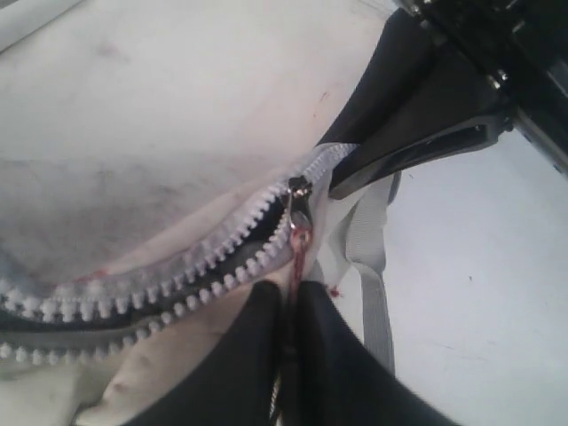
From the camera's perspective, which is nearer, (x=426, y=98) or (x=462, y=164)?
(x=426, y=98)

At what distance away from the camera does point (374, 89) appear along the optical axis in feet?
0.629

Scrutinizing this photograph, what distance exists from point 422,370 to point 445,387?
2.5 cm

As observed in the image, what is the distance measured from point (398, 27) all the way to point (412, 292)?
0.956ft

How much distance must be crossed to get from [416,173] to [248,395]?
1.517 ft

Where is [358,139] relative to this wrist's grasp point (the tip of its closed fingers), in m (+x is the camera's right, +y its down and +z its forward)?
(0.033, -0.057, 0.084)

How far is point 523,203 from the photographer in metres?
0.559

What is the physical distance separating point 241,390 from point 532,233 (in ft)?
1.843

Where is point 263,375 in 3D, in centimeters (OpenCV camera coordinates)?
(-0.4, 3.1, 7.5)

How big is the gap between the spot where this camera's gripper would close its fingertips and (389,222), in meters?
0.341

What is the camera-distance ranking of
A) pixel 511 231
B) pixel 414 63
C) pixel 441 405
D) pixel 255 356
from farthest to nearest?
pixel 511 231, pixel 441 405, pixel 414 63, pixel 255 356

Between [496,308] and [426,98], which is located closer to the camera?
[426,98]

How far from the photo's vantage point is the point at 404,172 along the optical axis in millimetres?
490

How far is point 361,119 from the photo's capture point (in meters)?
0.196

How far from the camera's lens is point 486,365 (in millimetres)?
408

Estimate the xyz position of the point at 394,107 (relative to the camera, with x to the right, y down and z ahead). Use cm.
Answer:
(4.9, -3.7, 19.2)

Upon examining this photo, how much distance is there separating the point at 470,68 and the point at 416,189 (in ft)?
1.070

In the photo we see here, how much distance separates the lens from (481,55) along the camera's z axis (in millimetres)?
168

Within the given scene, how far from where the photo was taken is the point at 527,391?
0.413 m

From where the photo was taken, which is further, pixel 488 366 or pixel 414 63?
pixel 488 366

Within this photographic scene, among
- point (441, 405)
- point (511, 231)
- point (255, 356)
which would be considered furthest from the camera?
point (511, 231)

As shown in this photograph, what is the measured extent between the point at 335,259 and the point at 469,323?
15.8 centimetres

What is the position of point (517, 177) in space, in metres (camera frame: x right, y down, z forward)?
(0.310, -0.021, 0.584)

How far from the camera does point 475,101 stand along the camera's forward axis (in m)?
0.171

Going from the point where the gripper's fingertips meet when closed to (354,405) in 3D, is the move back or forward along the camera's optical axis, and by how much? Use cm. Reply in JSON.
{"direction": "back", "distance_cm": 5.4}

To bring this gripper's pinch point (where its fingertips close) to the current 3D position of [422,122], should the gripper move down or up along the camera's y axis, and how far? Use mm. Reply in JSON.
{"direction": "up", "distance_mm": 61}

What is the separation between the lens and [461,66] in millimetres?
173
